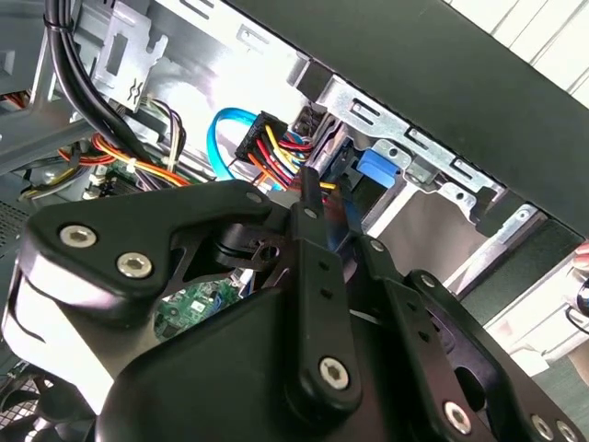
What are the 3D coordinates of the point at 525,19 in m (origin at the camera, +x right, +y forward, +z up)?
(0.167, 0.258, 0.143)

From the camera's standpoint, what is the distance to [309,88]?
0.436 feet

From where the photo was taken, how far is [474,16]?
0.850 ft

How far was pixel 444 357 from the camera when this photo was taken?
3.21 inches

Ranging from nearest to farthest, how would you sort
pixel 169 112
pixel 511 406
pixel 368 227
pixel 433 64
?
pixel 511 406 → pixel 433 64 → pixel 368 227 → pixel 169 112

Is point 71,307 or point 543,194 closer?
point 71,307

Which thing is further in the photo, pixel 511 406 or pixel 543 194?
pixel 543 194

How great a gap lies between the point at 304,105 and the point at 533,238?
201mm

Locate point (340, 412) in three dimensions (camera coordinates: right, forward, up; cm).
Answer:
(0.8, 6.0, -3.2)

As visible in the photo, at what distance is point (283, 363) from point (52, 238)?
5.0 centimetres

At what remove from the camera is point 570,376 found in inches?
62.45

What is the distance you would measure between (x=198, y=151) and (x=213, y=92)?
0.055m

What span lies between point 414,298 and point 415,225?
185 mm

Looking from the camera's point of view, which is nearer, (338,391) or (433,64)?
(338,391)

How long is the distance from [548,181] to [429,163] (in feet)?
0.143

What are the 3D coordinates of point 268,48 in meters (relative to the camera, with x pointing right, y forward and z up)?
(-0.009, 0.127, 0.060)

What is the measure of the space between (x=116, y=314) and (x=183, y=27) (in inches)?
10.79

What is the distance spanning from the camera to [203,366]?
0.063 metres

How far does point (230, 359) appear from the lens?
0.217 feet

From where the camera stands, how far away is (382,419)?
69 millimetres

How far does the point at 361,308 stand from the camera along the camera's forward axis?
0.107m

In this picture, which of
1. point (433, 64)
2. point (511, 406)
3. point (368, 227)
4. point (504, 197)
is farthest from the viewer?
point (368, 227)

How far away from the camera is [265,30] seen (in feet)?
0.405
